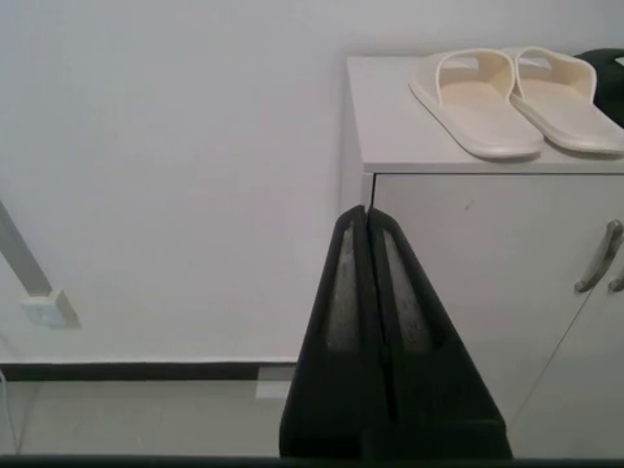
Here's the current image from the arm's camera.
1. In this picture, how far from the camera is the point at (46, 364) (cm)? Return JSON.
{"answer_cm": 80.6}
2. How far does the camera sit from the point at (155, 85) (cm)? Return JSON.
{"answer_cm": 49.3}
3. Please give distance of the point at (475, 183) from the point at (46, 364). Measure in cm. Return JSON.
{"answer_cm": 84.6}
